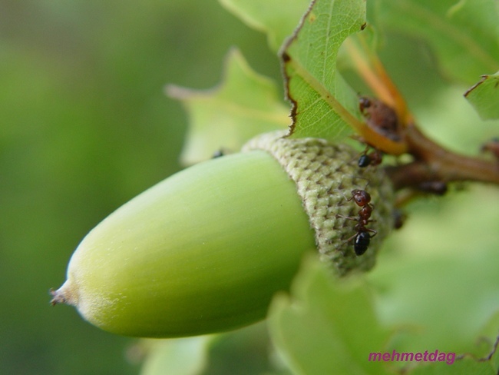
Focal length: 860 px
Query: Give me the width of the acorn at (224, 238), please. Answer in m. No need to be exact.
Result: Around 0.01m
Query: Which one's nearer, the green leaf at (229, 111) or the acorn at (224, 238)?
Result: The acorn
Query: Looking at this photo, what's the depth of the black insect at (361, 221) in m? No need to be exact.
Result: Around 0.06m
